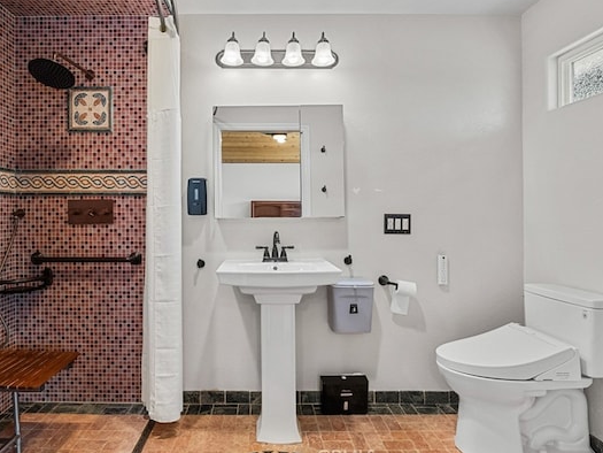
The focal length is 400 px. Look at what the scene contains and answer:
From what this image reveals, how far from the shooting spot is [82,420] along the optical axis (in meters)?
2.19

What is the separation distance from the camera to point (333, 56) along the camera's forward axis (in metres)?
2.31

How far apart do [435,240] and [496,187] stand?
50 centimetres

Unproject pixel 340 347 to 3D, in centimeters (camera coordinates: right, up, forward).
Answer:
(24, -74, 246)

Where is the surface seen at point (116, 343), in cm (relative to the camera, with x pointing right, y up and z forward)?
(-112, -71, 236)

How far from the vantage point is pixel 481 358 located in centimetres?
194

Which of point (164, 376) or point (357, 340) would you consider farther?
point (357, 340)

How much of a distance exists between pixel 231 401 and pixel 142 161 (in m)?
1.55

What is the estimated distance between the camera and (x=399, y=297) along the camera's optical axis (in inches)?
94.3

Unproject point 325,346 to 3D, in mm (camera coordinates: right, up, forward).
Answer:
(144, -735, 2455)

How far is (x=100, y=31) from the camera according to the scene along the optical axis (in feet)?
7.57

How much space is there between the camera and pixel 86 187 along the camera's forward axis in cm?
232

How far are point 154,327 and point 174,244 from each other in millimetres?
445

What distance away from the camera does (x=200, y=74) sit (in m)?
2.36

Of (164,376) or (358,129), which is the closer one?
(164,376)

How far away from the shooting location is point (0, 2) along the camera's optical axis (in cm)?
213

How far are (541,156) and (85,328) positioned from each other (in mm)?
2881

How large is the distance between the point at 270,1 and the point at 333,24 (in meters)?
0.41

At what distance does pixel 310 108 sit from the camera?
2396 mm

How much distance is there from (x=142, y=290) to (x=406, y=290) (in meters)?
1.57
